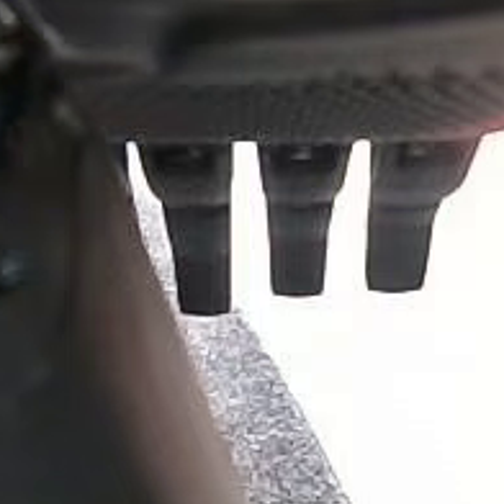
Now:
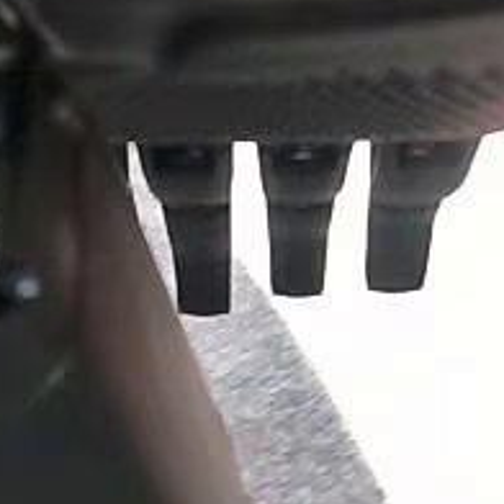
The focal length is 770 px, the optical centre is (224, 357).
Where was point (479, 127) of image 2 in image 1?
on the gripper
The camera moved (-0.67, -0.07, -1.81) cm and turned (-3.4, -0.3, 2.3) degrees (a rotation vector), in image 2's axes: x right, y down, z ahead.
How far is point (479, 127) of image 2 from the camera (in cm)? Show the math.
Match in image 1: it moves with the camera, so can't triangulate
Depth by eye ≈ 7.3 cm
